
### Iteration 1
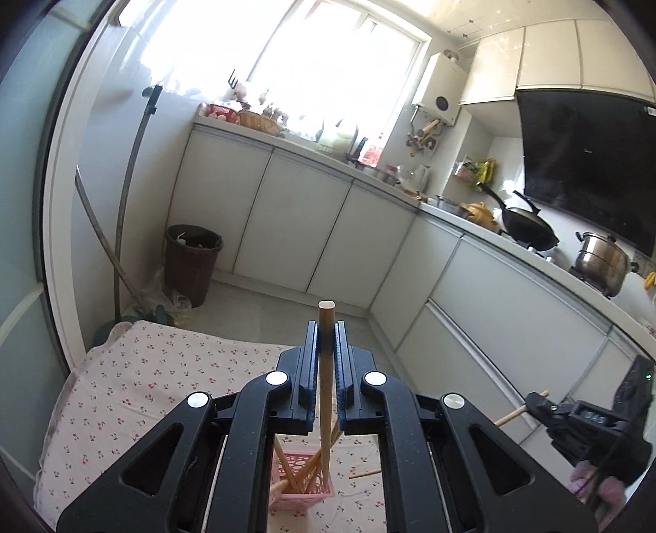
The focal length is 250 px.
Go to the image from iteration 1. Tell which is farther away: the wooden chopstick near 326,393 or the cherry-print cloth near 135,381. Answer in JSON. {"estimate": "cherry-print cloth"}

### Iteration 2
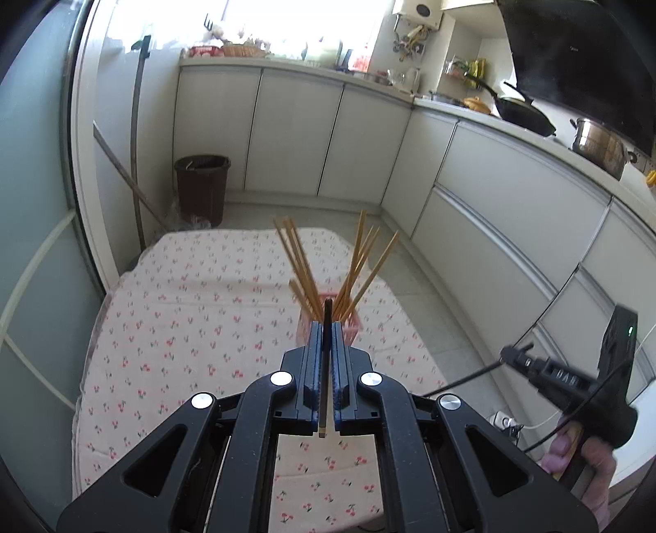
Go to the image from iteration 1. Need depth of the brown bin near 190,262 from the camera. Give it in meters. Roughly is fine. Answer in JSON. {"estimate_m": 0.87}
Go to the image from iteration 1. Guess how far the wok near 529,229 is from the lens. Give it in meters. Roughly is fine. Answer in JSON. {"estimate_m": 0.82}
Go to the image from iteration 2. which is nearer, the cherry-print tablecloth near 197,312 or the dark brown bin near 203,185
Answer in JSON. {"estimate": "cherry-print tablecloth"}
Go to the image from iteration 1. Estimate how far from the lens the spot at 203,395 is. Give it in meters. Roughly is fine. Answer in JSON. {"estimate_m": 0.06}
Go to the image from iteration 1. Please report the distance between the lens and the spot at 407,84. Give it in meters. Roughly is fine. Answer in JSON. {"estimate_m": 1.48}
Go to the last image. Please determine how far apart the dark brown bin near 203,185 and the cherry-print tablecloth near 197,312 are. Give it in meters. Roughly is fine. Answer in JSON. {"estimate_m": 0.70}
